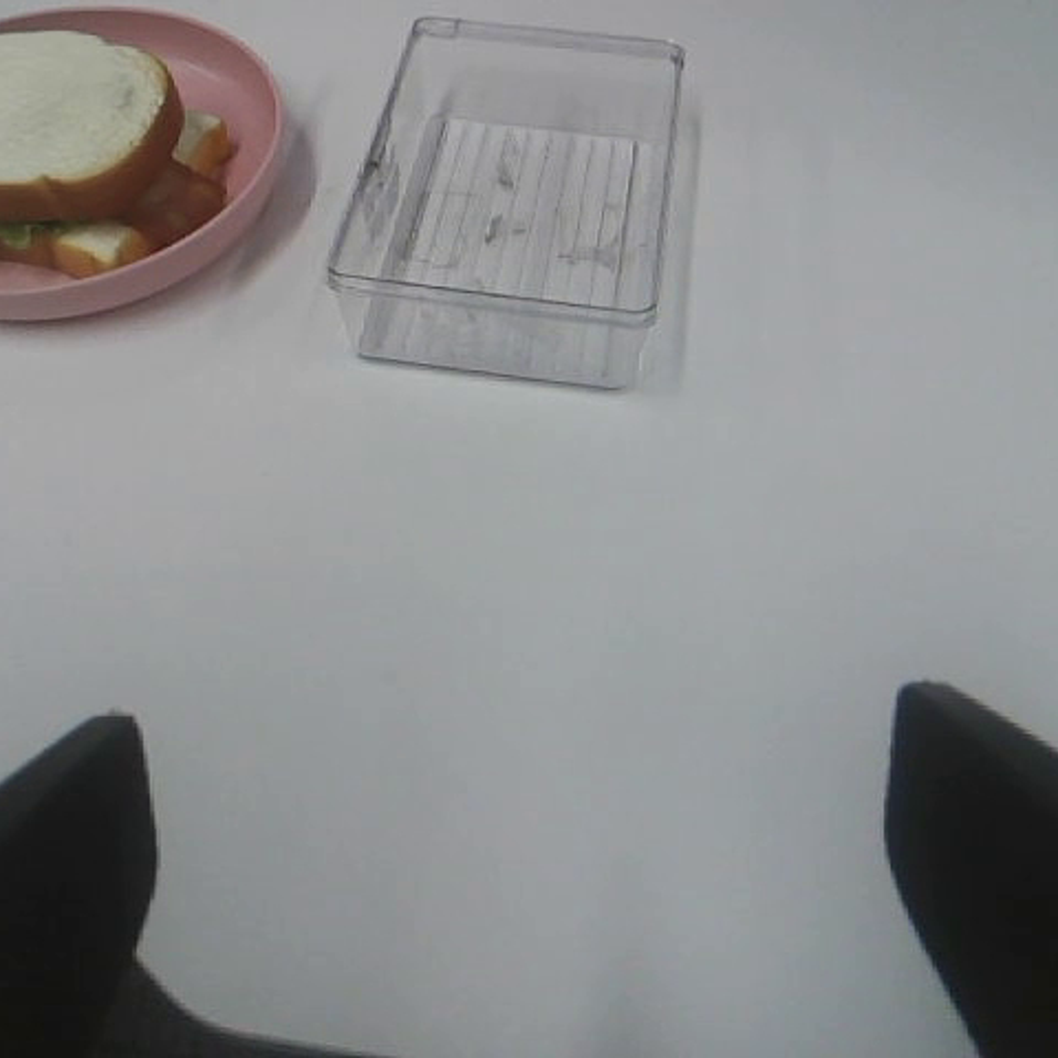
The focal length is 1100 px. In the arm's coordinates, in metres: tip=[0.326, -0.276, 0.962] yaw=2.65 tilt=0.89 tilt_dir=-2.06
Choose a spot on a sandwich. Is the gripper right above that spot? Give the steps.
Sandwich: pixel (49, 148)
Spot straight below the gripper: (477, 1001)
Error right in the picture ≈ -0.180 m
Error up in the picture ≈ 0.322 m
Picture right, in the arm's axes = (cos(yaw), sin(yaw)) = (cos(2.65), sin(2.65)) = (-0.882, 0.472)
Picture up, in the arm's axes = (-sin(yaw), cos(yaw)) = (-0.472, -0.882)
Move = error right × picture right + error up × picture up = -0.180 × (-0.882, 0.472) + 0.322 × (-0.472, -0.882) = (0.007, -0.369) m
Goal = tip + move = (0.326, -0.276) + (0.007, -0.369) = (0.333, -0.645) m
Length of the move = √(0.007² + (-0.369)²) = 0.369 m
Lined up (within 0.02 m)? 0.369 ≥ 0.02, so no
